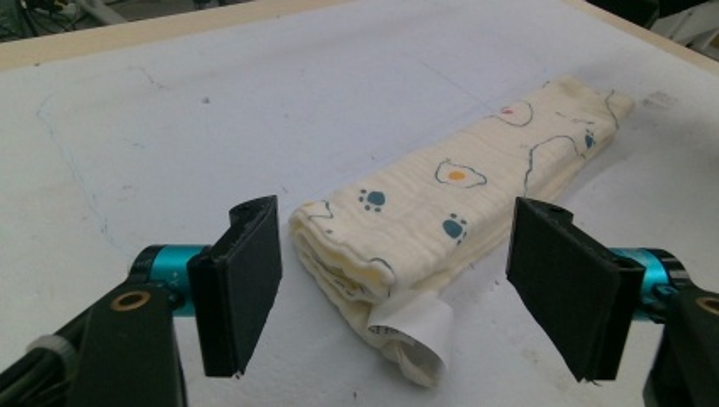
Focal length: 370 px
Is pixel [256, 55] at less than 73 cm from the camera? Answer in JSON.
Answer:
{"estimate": true}
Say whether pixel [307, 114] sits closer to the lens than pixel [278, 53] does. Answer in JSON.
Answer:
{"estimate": true}
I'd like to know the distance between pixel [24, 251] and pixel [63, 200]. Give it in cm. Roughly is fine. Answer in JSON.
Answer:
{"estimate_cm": 3}
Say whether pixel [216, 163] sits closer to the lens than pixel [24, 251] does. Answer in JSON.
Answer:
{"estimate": false}
